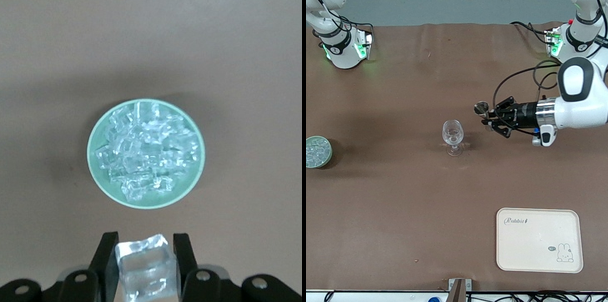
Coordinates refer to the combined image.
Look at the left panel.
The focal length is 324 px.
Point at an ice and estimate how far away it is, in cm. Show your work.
Position in the image: (148, 151)
Edges: (114, 111), (175, 183)
Size in pixels = √((175 - 114)² + (183 - 111)²) = 94 px
Real size ≈ 11.2 cm
Distance = focal length × real size / size in pixels = 324 × 11.2 / 94 = 38.6 cm
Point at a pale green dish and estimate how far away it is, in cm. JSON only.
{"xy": [92, 157], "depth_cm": 37.2}
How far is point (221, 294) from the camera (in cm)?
11.1
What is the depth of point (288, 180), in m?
0.439
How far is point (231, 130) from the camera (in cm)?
41.6
